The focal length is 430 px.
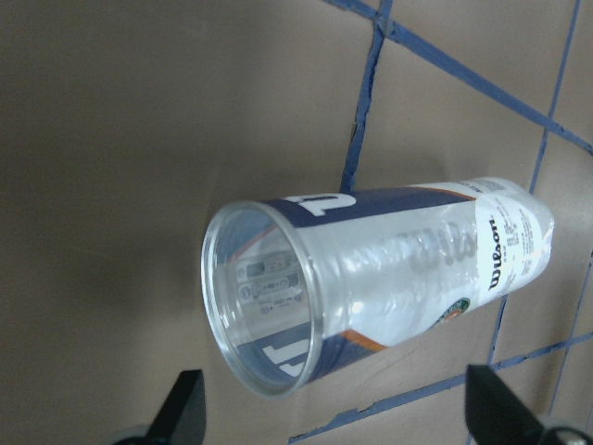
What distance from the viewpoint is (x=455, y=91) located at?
0.286 meters

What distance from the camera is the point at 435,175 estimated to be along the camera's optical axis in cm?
29.2

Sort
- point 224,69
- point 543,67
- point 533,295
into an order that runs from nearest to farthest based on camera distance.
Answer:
point 224,69
point 543,67
point 533,295

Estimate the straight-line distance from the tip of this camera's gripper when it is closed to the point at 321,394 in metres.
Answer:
0.114

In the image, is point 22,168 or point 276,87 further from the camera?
point 276,87

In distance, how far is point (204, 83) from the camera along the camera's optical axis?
0.575ft

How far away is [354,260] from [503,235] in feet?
0.350

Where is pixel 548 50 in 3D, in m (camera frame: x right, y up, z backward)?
(0.208, 0.144, -0.358)

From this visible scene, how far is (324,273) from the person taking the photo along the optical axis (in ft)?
0.473

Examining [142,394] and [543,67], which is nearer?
[142,394]

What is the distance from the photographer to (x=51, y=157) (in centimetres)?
14.6

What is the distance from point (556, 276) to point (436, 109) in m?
0.321

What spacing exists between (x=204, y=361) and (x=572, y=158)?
16.73 inches

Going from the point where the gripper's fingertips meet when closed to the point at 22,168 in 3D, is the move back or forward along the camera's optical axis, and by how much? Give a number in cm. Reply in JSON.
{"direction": "back", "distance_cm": 1.9}

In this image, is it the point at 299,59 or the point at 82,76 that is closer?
the point at 82,76

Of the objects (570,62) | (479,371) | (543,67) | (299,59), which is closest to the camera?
(479,371)

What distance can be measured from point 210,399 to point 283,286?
65 mm

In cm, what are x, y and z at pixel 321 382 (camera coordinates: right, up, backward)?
(1.3, -9.8, -26.2)

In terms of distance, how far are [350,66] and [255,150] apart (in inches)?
2.84

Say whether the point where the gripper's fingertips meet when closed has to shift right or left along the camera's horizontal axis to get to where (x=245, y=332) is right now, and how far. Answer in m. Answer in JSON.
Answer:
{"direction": "left", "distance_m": 0.038}

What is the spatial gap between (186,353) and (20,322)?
0.070 m

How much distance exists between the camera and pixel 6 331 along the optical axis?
5.84 inches

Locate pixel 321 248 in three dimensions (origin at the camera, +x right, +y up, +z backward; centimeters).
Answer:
(0.7, -0.9, -14.7)

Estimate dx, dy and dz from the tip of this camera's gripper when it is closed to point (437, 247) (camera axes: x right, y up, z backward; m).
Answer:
(0.048, 0.047, -0.026)

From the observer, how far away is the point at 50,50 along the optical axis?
14.0 cm

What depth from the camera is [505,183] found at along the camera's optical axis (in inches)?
10.23

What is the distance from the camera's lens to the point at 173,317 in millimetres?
189
